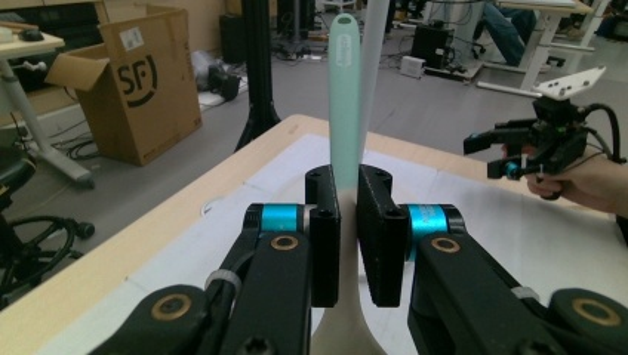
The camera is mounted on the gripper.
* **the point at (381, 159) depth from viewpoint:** 58 cm
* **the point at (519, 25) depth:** 329 cm
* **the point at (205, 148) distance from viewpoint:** 181 cm
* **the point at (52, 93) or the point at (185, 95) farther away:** the point at (52, 93)
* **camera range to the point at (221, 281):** 6 cm
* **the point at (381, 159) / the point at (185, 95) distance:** 156 cm
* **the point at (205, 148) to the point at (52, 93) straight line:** 121 cm
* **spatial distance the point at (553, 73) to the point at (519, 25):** 64 cm
